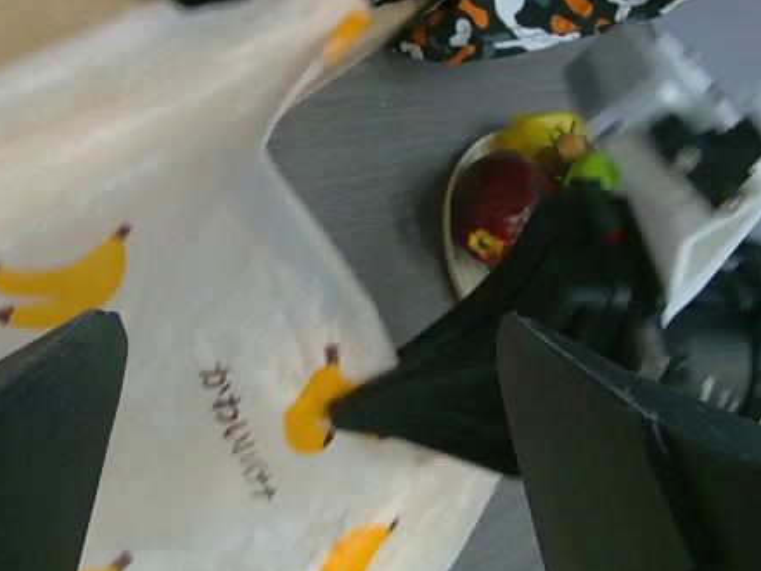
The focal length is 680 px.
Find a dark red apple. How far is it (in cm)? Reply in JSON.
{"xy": [498, 192], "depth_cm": 43.7}
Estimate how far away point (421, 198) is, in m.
0.496
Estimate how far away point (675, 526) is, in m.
0.076
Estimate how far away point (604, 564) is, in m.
0.095
